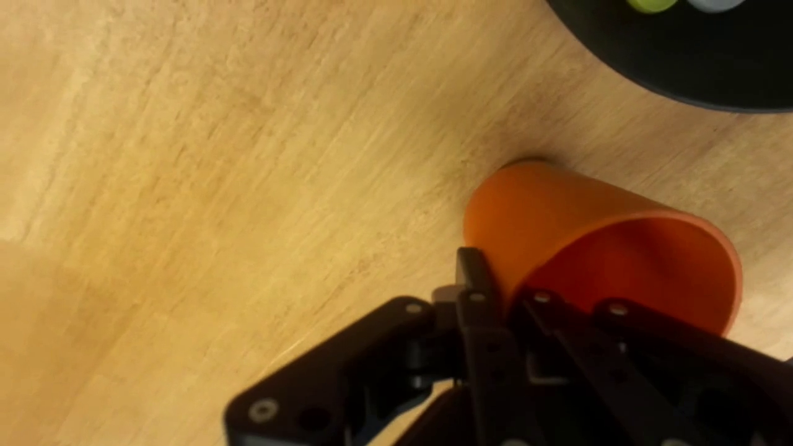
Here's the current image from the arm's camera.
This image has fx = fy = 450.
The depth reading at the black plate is 14.2 cm.
